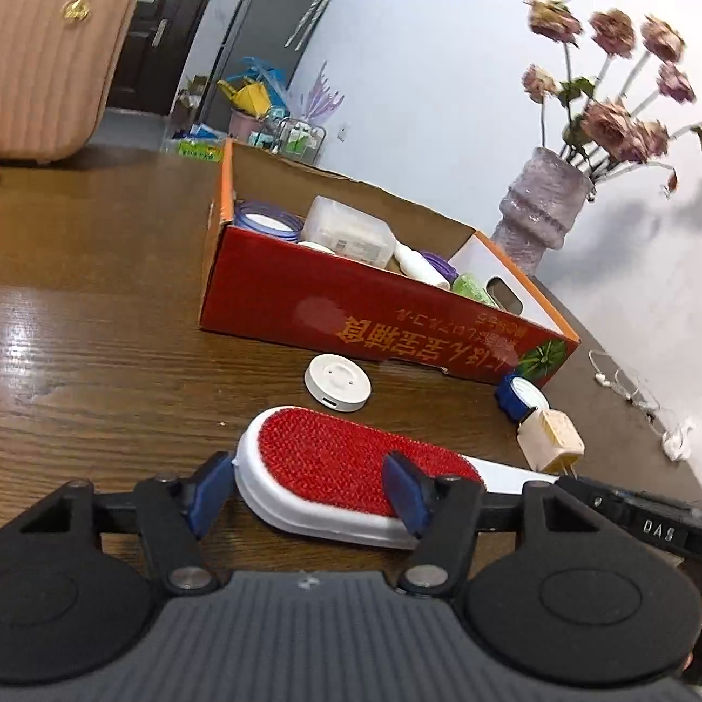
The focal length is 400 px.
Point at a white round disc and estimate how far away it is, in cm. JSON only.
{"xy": [338, 380], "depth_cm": 24.2}
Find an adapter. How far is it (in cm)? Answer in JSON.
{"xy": [549, 440], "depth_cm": 25.6}
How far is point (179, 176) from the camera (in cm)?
42.5
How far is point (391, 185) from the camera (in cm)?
137.4
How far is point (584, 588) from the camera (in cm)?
4.6
